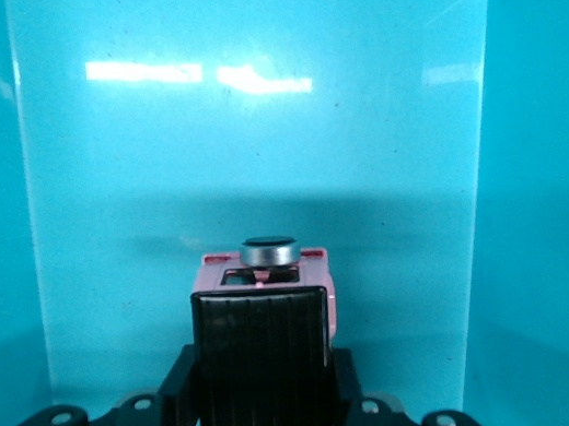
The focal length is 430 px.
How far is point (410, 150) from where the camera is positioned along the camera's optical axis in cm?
20.7

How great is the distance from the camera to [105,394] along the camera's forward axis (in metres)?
0.215

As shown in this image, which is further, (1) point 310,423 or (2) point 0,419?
(2) point 0,419

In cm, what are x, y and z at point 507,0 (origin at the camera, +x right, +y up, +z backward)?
(9.7, 9.2, -18.0)

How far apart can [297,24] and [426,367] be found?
0.188 metres

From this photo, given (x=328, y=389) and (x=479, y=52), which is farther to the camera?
(x=479, y=52)

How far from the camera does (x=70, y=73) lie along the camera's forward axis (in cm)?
19.0

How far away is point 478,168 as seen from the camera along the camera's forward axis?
0.689ft

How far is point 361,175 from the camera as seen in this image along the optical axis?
208mm

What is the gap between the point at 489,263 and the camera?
202mm

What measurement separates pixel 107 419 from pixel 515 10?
0.694 ft

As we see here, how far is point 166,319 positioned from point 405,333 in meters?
0.124

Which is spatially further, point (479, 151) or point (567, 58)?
point (479, 151)

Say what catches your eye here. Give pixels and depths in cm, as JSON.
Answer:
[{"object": "turquoise bin", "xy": [241, 151], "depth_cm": 20.2}, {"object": "pink jeep toy", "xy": [266, 358], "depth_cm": 13.2}]

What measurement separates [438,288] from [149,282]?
0.148 m

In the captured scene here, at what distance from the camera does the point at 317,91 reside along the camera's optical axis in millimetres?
199

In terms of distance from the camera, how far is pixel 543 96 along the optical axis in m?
0.160

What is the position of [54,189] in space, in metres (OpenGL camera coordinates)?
(-0.106, 0.011, -0.197)
